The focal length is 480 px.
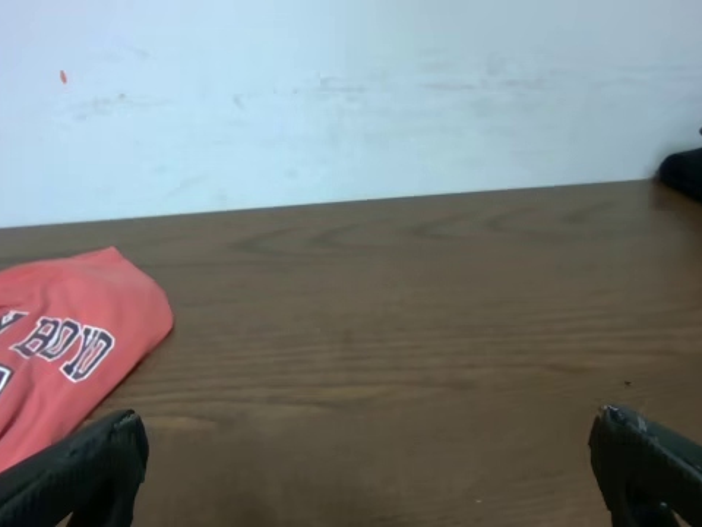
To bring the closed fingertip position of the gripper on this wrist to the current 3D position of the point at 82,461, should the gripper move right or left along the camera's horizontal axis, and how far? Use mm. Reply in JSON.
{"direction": "left", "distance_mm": 46}

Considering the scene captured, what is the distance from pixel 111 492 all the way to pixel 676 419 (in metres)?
0.349

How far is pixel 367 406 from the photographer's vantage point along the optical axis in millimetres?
326

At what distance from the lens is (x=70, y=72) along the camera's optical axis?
517mm

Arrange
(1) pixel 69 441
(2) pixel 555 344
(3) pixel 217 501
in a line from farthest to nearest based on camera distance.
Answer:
(2) pixel 555 344
(3) pixel 217 501
(1) pixel 69 441

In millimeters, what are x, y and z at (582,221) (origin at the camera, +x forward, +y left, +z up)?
(567, -283, 51)

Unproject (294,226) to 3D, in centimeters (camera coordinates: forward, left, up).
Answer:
(57.0, 6.6, 4.4)

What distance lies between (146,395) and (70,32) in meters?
0.395

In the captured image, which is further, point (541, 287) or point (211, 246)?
point (211, 246)

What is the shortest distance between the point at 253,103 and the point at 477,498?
47.0cm

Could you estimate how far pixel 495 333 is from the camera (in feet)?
1.278

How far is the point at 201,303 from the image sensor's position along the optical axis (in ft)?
1.437

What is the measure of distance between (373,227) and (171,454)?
1.123 feet

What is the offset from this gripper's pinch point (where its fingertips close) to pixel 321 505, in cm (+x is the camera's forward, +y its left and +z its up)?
(17.0, 2.0, -10.1)

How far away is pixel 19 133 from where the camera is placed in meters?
0.541

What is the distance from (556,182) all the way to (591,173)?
2.13 inches

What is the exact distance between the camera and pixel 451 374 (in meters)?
0.350

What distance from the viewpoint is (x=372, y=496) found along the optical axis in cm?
26.8

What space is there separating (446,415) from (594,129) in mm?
506

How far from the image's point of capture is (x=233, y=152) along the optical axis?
58.2 centimetres

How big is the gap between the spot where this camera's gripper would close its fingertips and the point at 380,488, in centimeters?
20.3

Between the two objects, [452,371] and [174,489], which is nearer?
[174,489]

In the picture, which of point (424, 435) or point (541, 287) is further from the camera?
point (541, 287)

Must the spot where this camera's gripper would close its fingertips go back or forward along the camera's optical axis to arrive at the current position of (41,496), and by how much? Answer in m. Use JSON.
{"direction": "back", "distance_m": 0.027}

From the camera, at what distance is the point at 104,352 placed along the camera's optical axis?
35.4 cm

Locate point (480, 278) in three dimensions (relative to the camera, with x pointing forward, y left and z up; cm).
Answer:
(46.1, -12.7, -1.5)

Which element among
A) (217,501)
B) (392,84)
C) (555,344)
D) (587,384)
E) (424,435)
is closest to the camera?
(217,501)
